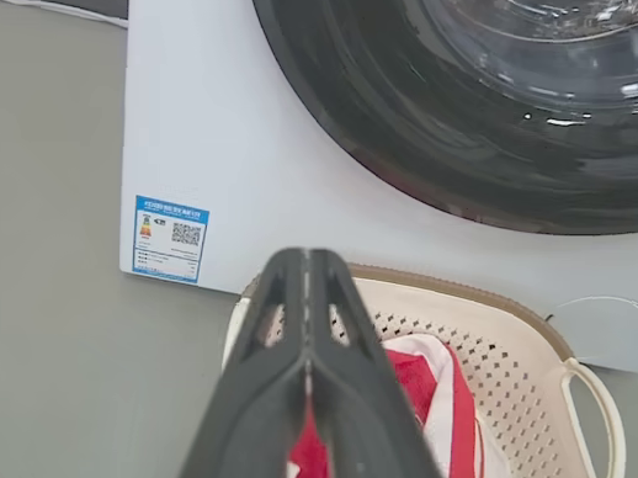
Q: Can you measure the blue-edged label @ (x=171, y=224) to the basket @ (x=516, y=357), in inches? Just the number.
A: 13.6
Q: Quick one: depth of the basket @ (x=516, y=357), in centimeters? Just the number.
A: 54.7
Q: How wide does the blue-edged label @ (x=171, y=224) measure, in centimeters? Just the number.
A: 7.0
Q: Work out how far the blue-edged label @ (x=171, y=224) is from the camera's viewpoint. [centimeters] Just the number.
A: 57.9
